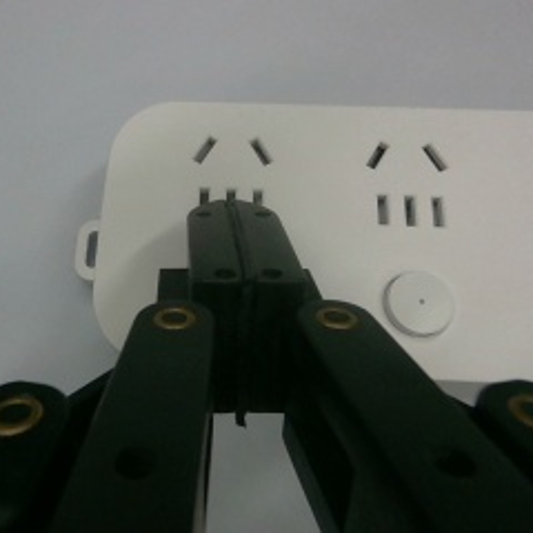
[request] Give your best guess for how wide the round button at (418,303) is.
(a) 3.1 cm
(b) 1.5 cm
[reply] (b) 1.5 cm
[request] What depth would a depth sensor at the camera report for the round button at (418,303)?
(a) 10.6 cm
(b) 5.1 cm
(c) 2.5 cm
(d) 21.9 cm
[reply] (a) 10.6 cm
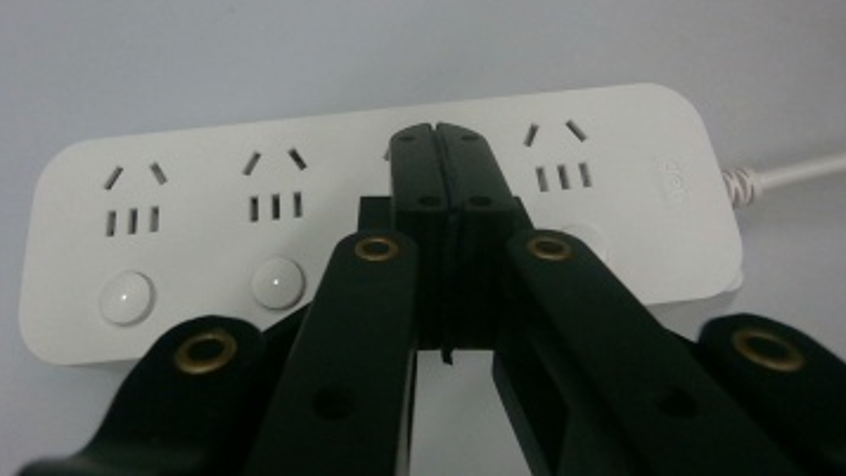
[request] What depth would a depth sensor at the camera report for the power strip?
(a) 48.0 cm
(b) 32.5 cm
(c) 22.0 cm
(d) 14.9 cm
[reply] (d) 14.9 cm
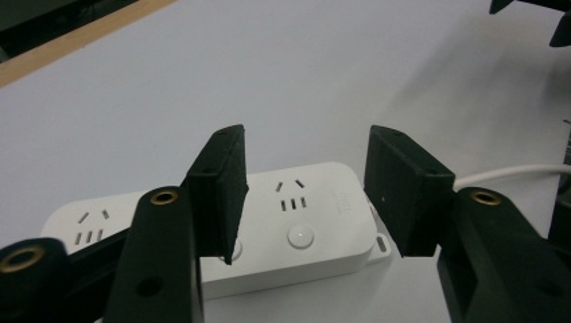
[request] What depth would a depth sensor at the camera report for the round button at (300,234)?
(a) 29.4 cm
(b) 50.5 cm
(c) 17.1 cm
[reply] (c) 17.1 cm
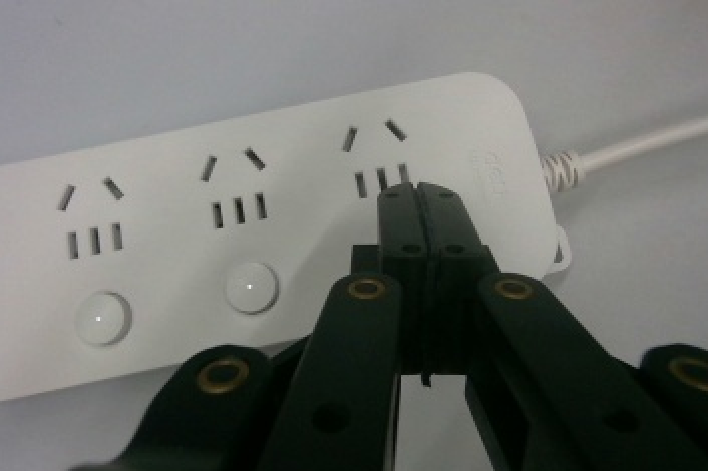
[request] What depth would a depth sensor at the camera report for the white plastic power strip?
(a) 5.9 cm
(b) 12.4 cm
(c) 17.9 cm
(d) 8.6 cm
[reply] (b) 12.4 cm
